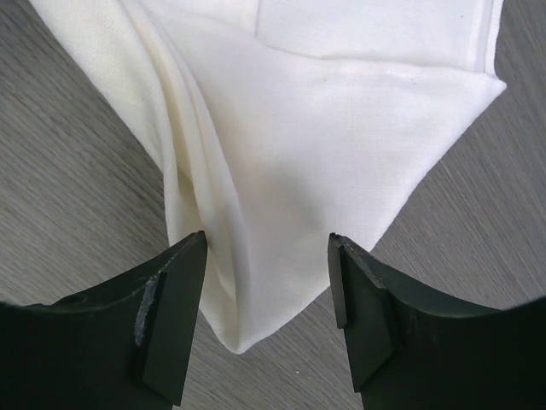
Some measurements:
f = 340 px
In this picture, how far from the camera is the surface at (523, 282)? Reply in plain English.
The depth is 279 mm.
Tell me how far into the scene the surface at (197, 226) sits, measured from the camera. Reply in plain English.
167 mm or so.
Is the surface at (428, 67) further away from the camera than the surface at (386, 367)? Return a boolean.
true
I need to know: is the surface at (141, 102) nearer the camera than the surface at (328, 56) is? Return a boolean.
true
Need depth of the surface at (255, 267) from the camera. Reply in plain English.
Approximately 183 mm.
